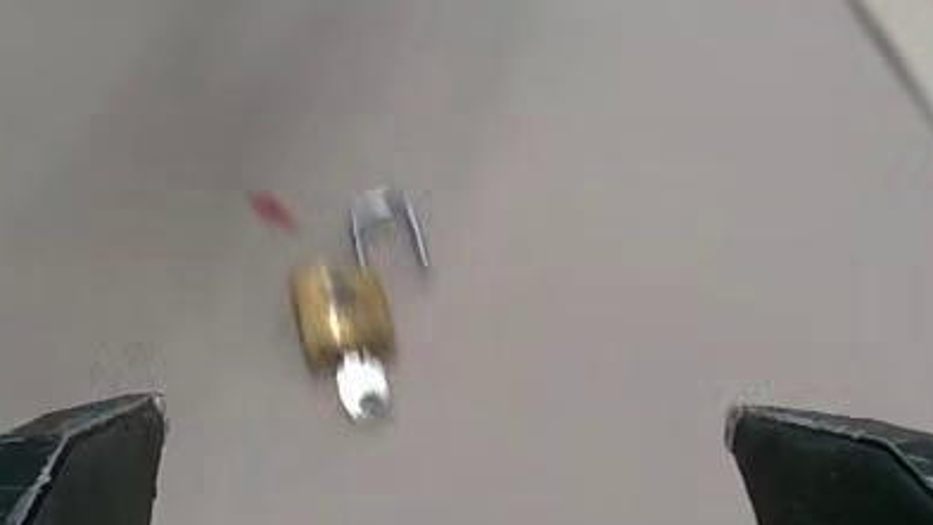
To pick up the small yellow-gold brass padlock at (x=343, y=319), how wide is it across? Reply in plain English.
The true width of the small yellow-gold brass padlock at (x=343, y=319) is 2.5cm.
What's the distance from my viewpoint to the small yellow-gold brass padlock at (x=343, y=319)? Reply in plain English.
Seen from the camera, the small yellow-gold brass padlock at (x=343, y=319) lies at a depth of 24.5cm.
